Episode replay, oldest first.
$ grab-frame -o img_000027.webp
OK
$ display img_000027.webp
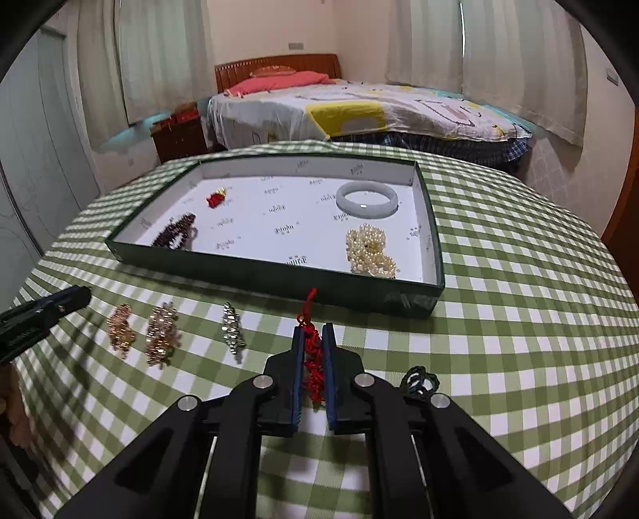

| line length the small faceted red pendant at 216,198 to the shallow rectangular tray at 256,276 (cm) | 18 |
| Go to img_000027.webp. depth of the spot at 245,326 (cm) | 16 |
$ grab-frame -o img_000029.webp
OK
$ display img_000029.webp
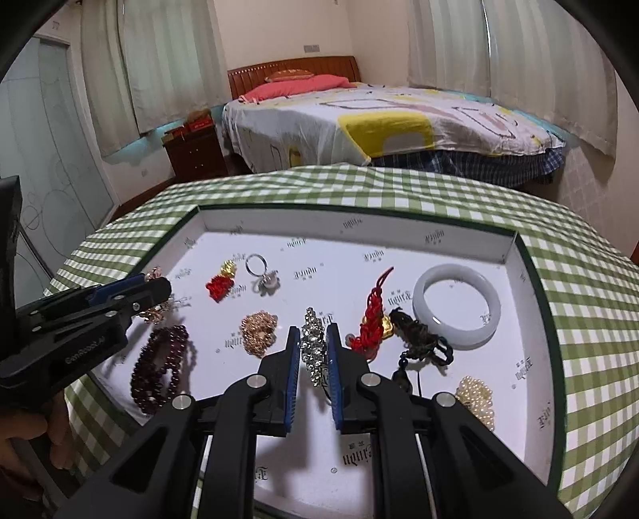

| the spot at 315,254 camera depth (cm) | 21 |
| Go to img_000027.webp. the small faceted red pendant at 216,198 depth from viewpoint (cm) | 29 |
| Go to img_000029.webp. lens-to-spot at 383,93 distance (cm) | 88 |
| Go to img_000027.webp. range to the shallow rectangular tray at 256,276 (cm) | 17 |
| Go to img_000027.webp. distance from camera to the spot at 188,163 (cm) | 44 |
